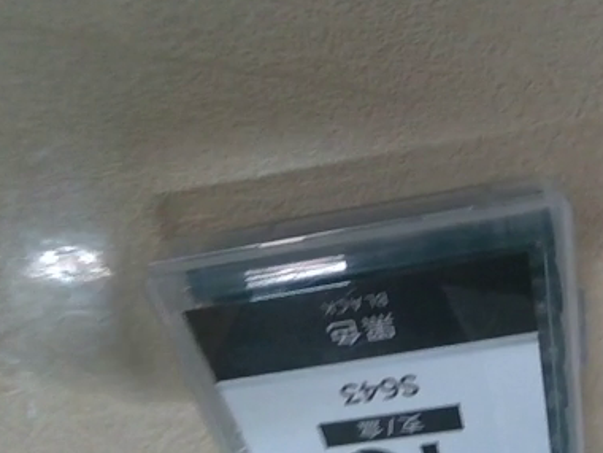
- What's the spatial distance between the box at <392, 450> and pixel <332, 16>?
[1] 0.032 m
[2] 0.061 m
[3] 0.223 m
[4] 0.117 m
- 2
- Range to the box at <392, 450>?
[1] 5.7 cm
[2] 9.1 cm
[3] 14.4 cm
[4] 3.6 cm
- 2
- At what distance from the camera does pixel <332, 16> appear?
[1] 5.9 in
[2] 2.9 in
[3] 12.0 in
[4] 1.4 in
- 2
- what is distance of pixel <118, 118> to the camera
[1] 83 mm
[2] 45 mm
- 1
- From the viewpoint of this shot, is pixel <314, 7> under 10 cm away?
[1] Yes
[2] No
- 1
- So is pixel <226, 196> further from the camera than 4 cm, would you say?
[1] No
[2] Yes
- 2
